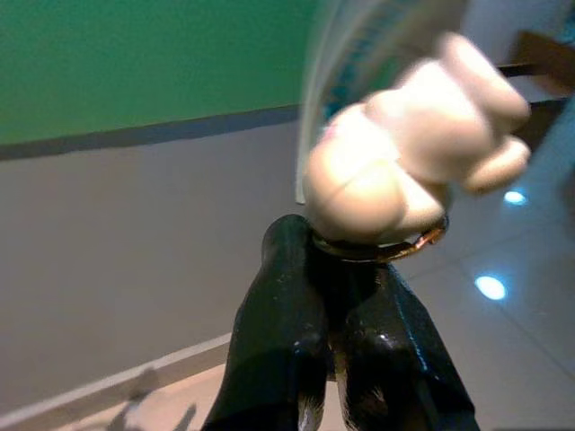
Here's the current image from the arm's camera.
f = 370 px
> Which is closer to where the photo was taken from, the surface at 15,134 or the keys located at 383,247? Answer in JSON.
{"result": "keys located at 383,247"}
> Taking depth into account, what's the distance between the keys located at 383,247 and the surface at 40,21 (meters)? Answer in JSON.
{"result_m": 0.355}
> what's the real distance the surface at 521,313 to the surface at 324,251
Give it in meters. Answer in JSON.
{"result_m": 1.074}
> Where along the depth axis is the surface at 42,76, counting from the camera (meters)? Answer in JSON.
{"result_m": 0.320}
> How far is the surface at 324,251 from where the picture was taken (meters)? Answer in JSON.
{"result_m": 0.070}
